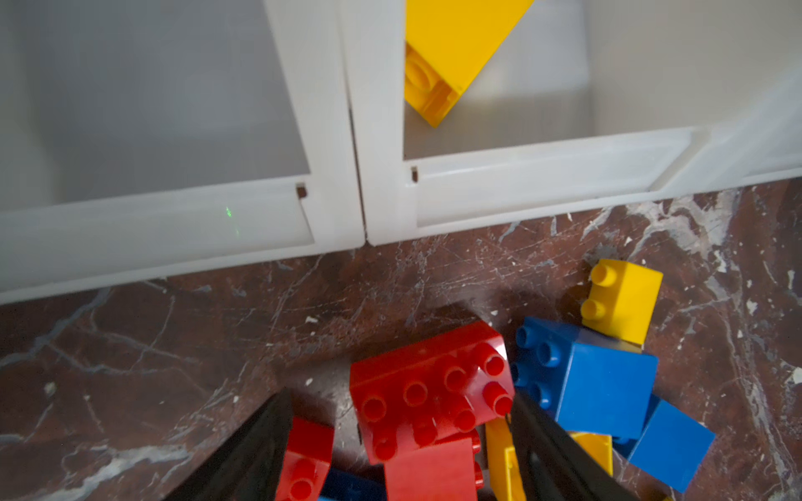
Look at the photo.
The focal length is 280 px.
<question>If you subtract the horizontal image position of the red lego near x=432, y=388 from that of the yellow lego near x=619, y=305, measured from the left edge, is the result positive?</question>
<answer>Yes</answer>
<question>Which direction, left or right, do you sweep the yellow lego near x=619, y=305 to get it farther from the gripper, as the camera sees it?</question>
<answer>Right</answer>
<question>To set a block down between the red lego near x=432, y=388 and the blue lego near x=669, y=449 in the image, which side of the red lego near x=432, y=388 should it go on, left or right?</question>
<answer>Right</answer>
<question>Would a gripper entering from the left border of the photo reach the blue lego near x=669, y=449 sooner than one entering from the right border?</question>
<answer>No</answer>
